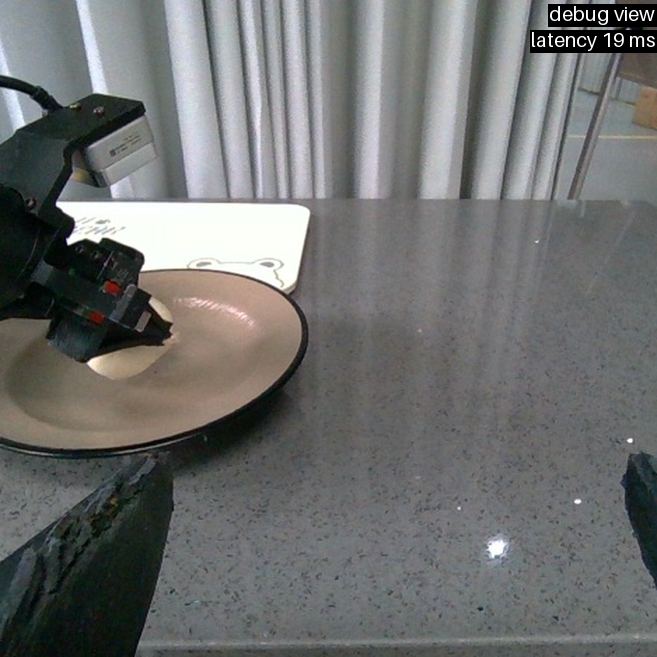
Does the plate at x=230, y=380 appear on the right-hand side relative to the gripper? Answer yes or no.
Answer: No.
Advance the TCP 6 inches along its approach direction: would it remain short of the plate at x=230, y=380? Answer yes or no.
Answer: Yes.
